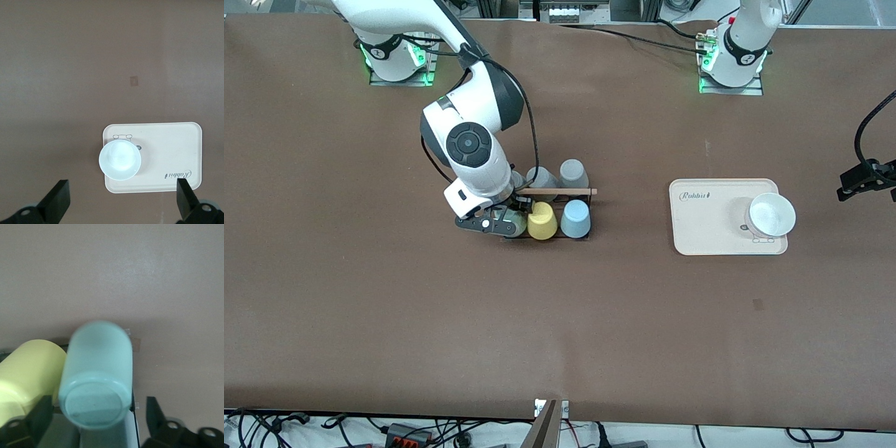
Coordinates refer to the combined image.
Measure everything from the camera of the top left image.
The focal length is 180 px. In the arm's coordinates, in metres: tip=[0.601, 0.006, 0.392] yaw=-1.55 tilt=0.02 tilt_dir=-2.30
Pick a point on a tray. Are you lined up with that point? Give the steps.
Tray: at (171, 153)
Spot straight below the gripper: (130, 121)
Gap right in the image ~ 0.127 m
Gap up in the image ~ -0.105 m
Image right, in the arm's axes = (cos(yaw), sin(yaw)) = (cos(-1.55), sin(-1.55)) = (0.021, -1.000)
Image up, in the arm's axes = (-sin(yaw), cos(yaw)) = (1.000, 0.021)
Move = gap right * image right + gap up * image up = 0.127 * (0.021, -1.000) + (-0.105) * (1.000, 0.021) = (-0.102, -0.129) m
New position = tip + move = (0.601, 0.006) + (-0.102, -0.129) = (0.499, -0.123) m
Distance to move = sqrt((-0.102)**2 + (-0.129)**2) = 0.164 m
Lined up (within 0.02 m)? 0.164 >= 0.02, so no
